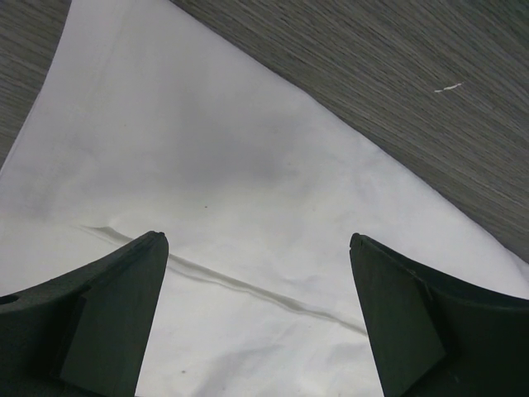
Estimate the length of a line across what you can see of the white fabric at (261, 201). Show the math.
Actual span ~ 21.7 cm
Opposite edges: (143, 362), (328, 111)
Span in the image = sqrt((328 - 143)**2 + (362 - 111)**2) = 312 px
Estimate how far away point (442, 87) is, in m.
0.22
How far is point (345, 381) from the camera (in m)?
0.30
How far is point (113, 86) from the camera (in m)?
0.17
